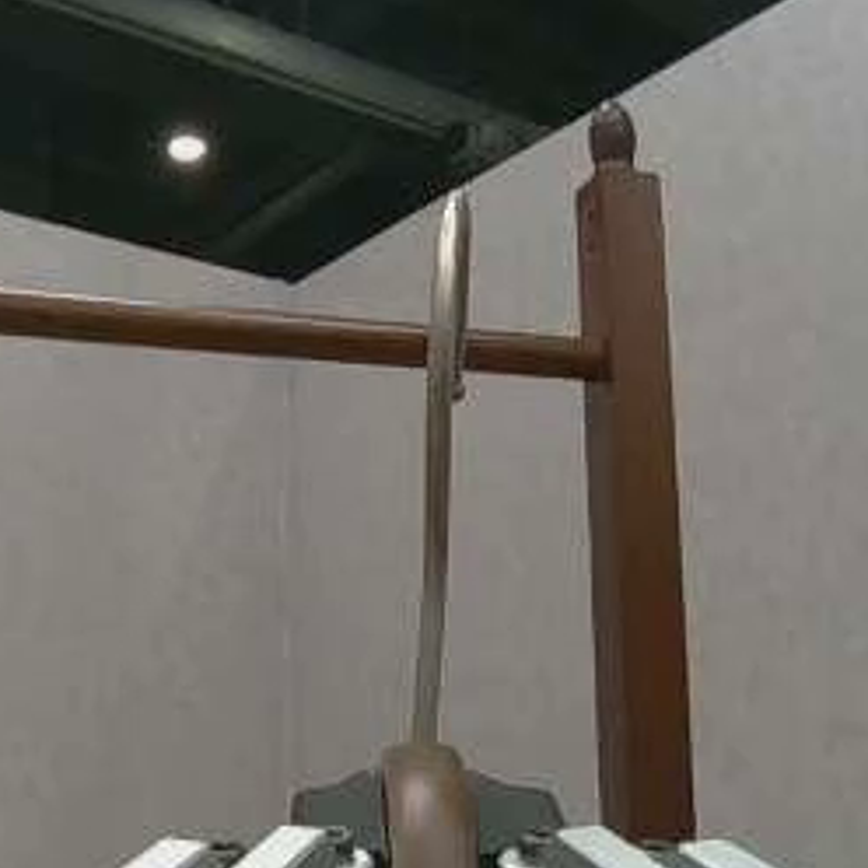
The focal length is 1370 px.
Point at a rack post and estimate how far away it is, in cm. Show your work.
Pixel: (621, 208)
Edges: (591, 475), (678, 470)
Size in the image = sqrt((678 - 591)^2 + (475 - 470)^2) = 87 px
Real size: about 4.6 cm
Depth = focal length * real size / size in the image = 1370 * 4.6 / 87 = 72.4 cm
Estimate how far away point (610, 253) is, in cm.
75.5
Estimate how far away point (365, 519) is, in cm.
246.9
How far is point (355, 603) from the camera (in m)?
2.467
